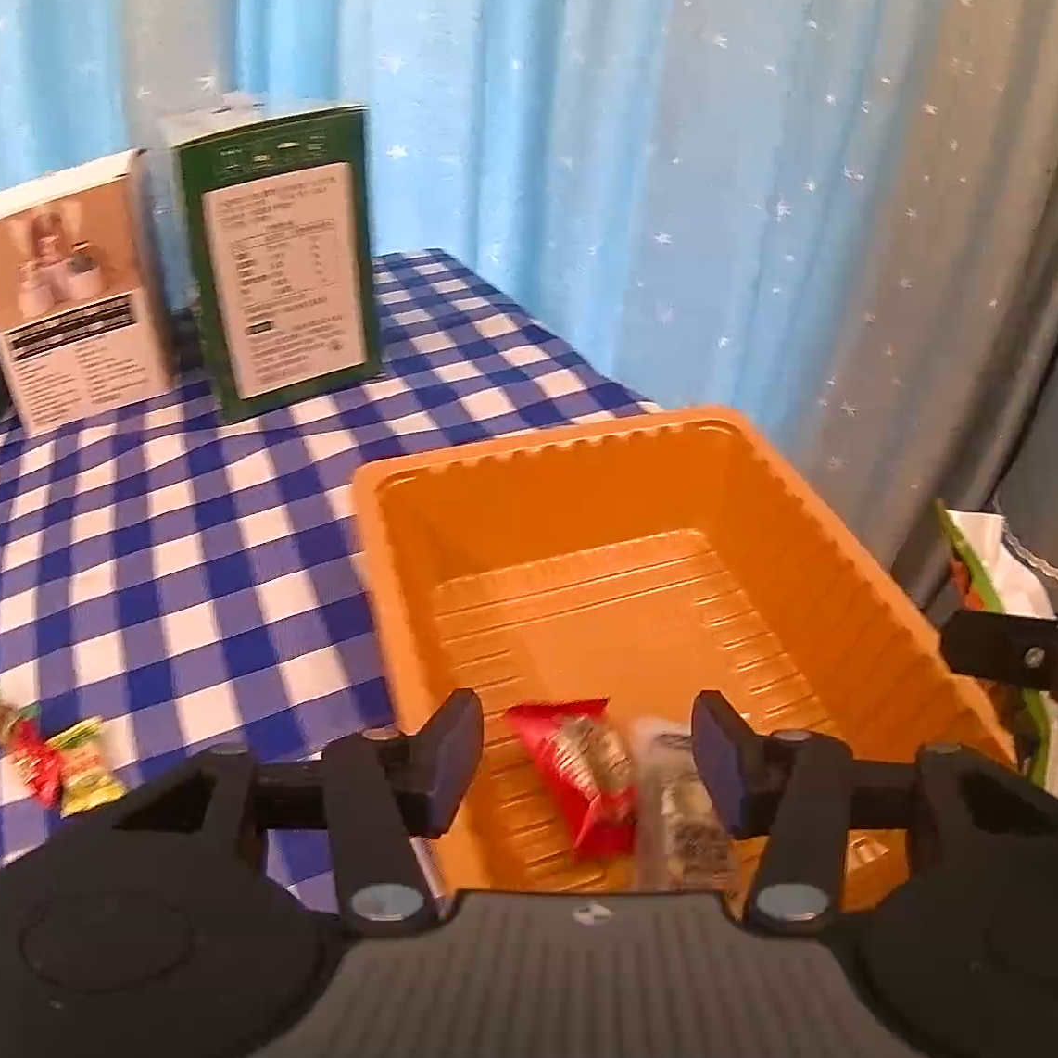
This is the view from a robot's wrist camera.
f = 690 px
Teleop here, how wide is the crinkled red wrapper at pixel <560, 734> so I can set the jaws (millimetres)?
Somewhere near 34 millimetres.

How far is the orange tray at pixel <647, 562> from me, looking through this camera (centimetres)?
Somewhere near 37.7 centimetres.

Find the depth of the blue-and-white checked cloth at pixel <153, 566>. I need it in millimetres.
About 337 millimetres from the camera.

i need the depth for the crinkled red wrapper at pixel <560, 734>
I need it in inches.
Maybe 10.2 inches.

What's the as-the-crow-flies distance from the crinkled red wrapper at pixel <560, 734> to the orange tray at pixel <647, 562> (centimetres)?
My estimate is 14.1 centimetres.

